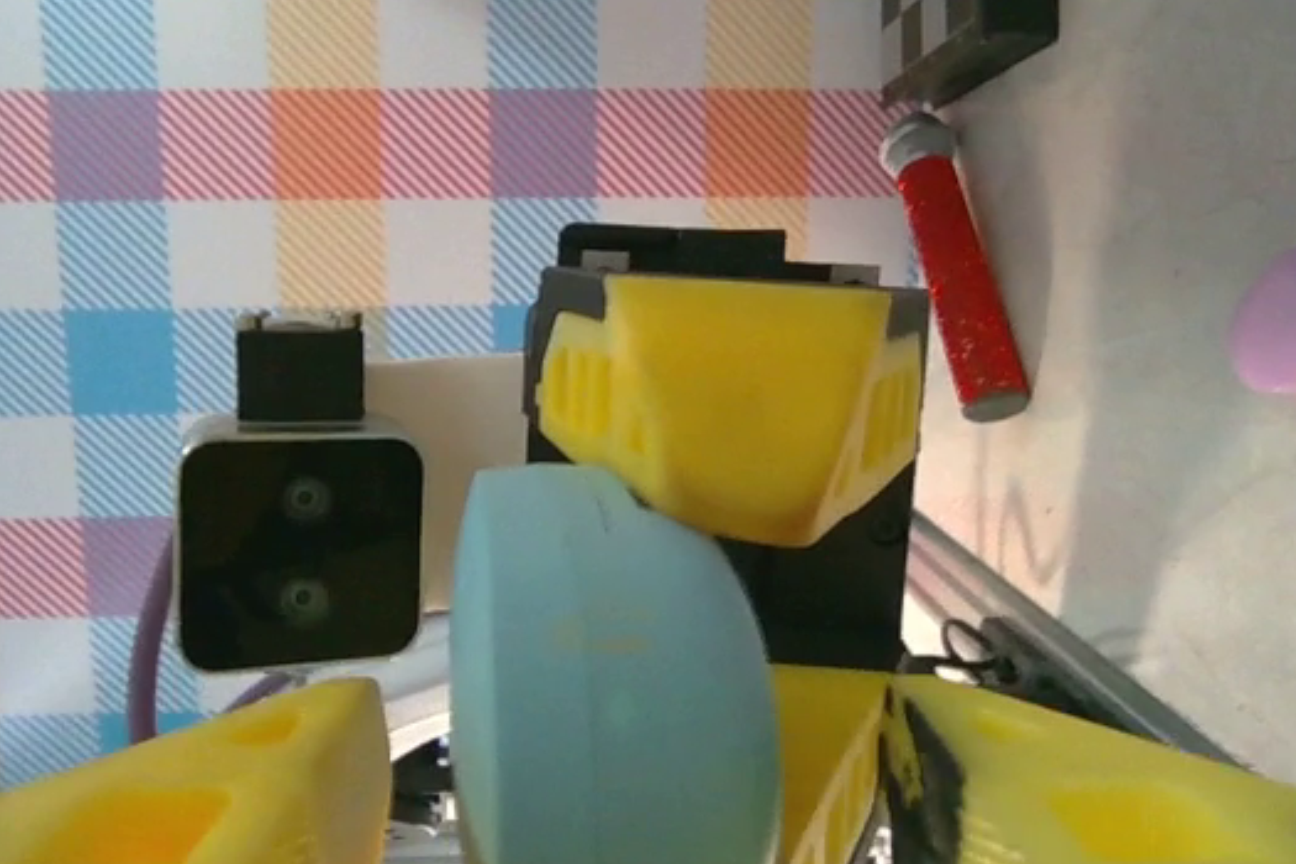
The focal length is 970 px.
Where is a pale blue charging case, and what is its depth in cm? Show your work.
Pixel: (613, 704)
Edge pixels: (452, 707), (773, 707)
Apparent span = 773 - 452 = 321 px
Physical span ≈ 2.7 cm
Distance from the camera = focal length · physical span / apparent span = 970 · 2.7 / 321 = 8.2 cm
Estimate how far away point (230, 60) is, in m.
0.768
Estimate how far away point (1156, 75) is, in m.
0.452
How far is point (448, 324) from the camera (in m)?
0.802
